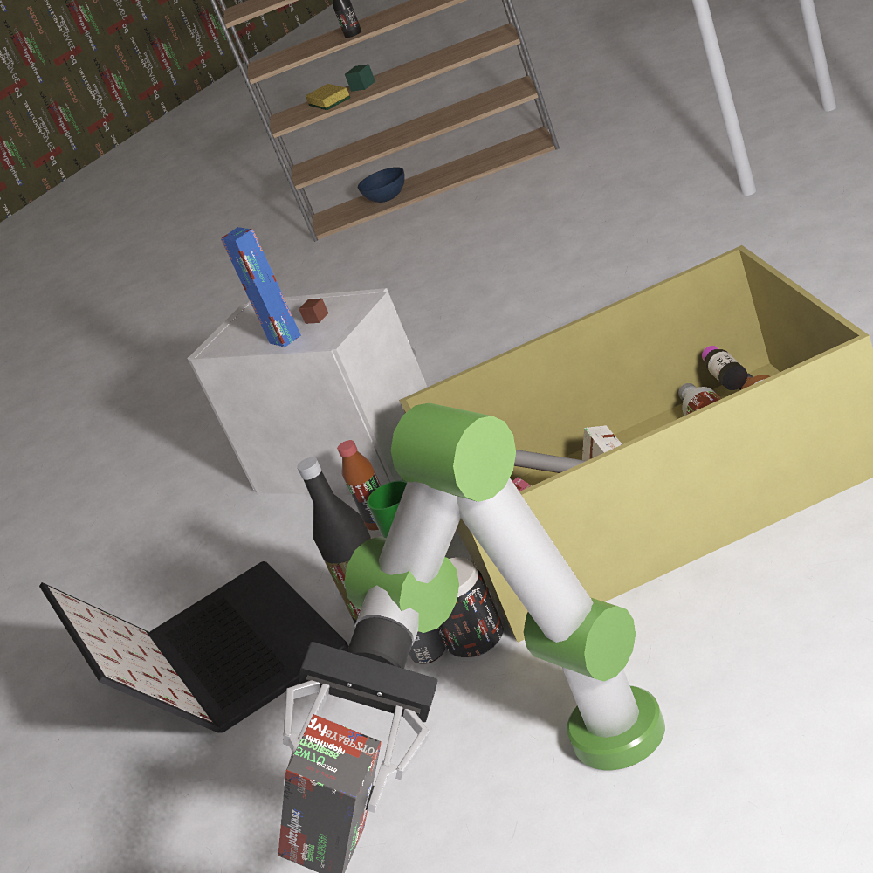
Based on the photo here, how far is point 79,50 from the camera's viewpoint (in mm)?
4910

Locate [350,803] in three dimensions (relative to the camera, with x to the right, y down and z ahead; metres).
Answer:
(-0.083, 0.353, 1.389)

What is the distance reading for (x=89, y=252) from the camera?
4.160 m

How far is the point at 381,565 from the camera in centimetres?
162.2

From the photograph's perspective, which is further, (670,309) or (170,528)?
(170,528)

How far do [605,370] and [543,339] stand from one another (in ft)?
0.410

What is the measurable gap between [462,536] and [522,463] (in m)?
0.150

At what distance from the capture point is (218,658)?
87.42 inches

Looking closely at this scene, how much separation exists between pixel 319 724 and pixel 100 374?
2.104 metres

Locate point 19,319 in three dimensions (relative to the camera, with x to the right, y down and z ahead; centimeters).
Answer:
(-112.3, -31.6, 389.0)

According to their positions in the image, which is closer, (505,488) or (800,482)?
(505,488)

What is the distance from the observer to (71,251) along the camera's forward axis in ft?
13.867

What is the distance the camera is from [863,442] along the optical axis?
2025 millimetres

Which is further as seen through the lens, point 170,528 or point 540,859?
point 170,528

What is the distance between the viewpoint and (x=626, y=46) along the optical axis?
402.9cm

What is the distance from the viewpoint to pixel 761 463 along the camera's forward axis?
6.552ft

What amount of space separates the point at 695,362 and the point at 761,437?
0.402 m
